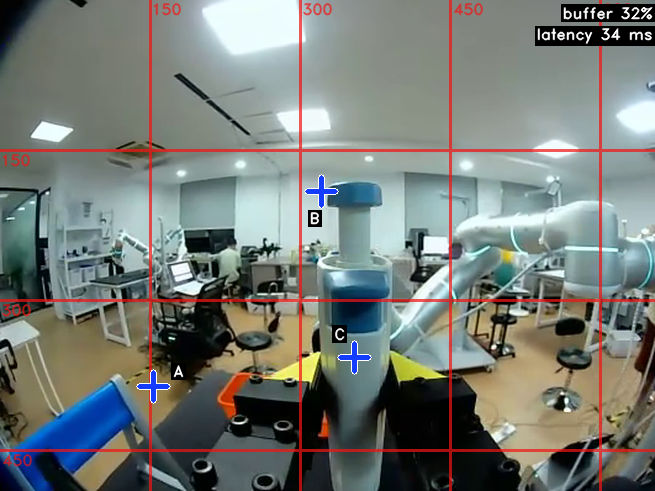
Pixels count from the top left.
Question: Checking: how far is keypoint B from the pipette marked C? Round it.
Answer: 5.3m

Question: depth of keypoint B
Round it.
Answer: 5.3m

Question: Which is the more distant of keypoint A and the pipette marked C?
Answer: keypoint A

